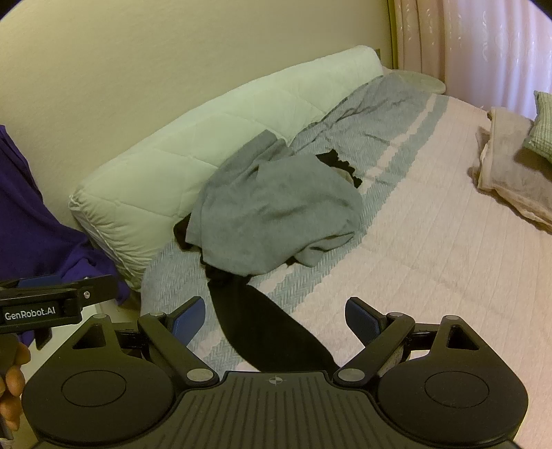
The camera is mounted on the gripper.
Point x=416, y=369 sits five centimetres from the camera.
The camera is separated from point x=233, y=410 by four centimetres.
The vector from point x=438, y=56 to point x=416, y=369 has a length of one hundred seventy-four centimetres.
The camera sees point x=438, y=56 at a depth of ninety-seven centimetres.
From the viewpoint of this photo, point x=294, y=207 is forty-four centimetres away.
The camera sees point x=457, y=372 at a depth of five centimetres.
Looking through the camera, point x=407, y=413 is about four centimetres away.
